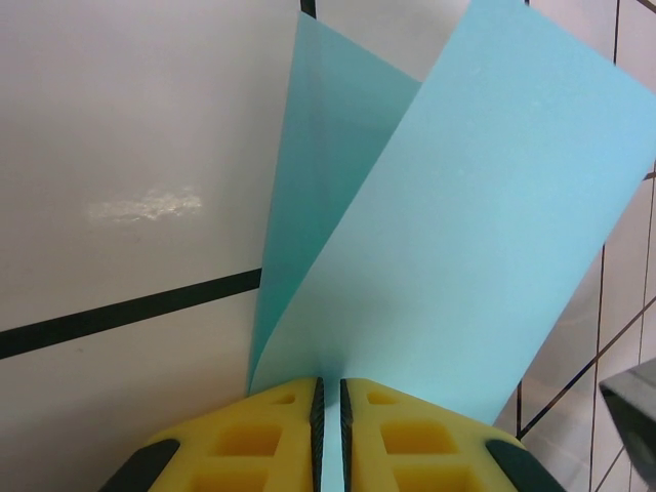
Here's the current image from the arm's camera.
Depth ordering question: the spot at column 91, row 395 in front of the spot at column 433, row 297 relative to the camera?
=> Yes.
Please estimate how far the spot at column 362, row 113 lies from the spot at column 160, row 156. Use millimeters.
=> About 49 millimeters.
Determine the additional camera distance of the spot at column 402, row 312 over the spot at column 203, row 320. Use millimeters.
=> About 26 millimeters.
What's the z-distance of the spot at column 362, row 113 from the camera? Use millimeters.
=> About 97 millimeters.
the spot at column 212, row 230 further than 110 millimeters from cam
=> No.
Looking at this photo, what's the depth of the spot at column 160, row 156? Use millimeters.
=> About 69 millimeters.
